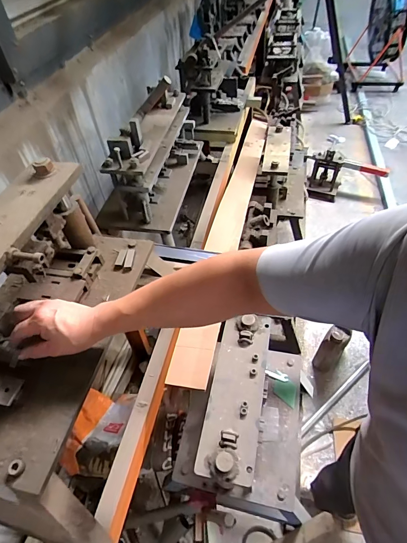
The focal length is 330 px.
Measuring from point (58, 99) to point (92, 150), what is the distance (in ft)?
0.631

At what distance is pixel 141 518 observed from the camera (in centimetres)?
96.4

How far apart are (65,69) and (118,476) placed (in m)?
1.172

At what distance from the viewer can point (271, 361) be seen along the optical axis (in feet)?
3.278

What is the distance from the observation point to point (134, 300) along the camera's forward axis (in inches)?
19.16

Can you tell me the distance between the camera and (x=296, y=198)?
5.071 feet

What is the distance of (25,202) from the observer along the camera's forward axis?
0.528 m

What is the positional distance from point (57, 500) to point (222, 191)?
993 mm

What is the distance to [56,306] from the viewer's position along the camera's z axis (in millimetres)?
506

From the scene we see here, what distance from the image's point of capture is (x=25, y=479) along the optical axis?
43.9 cm

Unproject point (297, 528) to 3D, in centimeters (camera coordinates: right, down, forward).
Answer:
(24.6, 67.5, 86.7)

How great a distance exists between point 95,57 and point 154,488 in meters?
1.645

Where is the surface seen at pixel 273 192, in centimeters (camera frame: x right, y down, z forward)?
(31.9, -36.0, 151.5)

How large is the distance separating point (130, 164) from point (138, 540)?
50.92 inches

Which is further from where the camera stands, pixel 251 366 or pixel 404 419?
pixel 251 366

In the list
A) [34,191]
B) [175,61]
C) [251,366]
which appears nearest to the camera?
[34,191]

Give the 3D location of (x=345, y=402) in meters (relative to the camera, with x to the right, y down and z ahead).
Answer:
(0.675, 0.623, 1.571)

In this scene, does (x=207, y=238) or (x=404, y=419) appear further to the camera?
(x=207, y=238)

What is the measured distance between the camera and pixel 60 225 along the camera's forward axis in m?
0.593

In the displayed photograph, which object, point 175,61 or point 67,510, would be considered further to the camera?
point 175,61

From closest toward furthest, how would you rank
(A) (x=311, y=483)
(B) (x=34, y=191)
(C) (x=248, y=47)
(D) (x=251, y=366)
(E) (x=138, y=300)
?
(E) (x=138, y=300)
(B) (x=34, y=191)
(D) (x=251, y=366)
(A) (x=311, y=483)
(C) (x=248, y=47)

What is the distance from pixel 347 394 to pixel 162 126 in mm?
1433

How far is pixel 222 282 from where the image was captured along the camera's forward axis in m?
0.441
